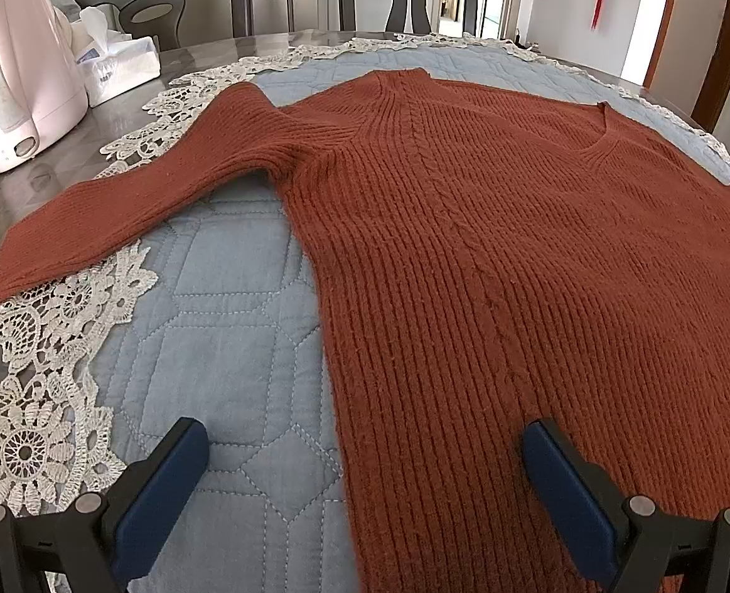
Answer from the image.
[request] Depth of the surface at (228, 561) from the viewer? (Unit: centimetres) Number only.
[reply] 8.5
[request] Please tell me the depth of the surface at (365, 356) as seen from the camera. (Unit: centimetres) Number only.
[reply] 12.1
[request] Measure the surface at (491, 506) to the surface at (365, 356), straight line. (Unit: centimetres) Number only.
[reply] 6.1
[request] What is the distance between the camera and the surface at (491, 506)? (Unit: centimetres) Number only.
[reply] 9.3
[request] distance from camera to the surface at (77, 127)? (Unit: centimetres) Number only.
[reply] 29.4
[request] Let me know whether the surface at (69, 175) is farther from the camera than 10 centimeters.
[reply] Yes.
